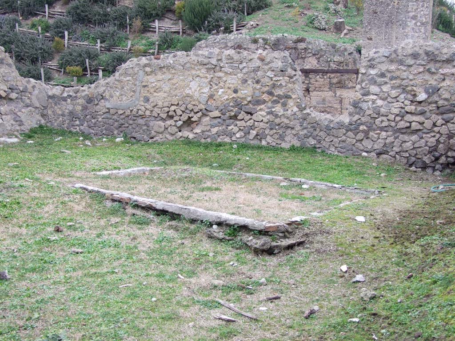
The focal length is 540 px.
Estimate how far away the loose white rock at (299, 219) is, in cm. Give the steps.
Opposite edges: (288, 219), (308, 219)
Actual size ≈ 22.9 cm
Apparent size = 308 − 288 = 20 px
Depth = focal length × actual size ÷ apparent size = 540 × 22.9 ÷ 20 = 618.3 cm
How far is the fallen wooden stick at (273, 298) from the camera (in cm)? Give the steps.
Opposite edges: (264, 300), (280, 296)
Actual size ≈ 14.4 cm
Apparent size = √((280 − 264)² + (300 − 296)²) = 16 px
Depth = focal length × actual size ÷ apparent size = 540 × 14.4 ÷ 16 = 486.0 cm
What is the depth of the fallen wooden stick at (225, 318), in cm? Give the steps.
Opposite edges: (214, 315), (237, 321)
Actual size ≈ 18.7 cm
Apparent size = √((237 − 214)² + (321 − 315)²) = 24 px
Depth = focal length × actual size ÷ apparent size = 540 × 18.7 ÷ 24 = 420.8 cm
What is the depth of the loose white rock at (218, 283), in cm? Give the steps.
Opposite edges: (211, 283), (224, 283)
Actual size ≈ 12.8 cm
Apparent size = 224 − 211 = 13 px
Depth = focal length × actual size ÷ apparent size = 540 × 12.8 ÷ 13 = 531.7 cm
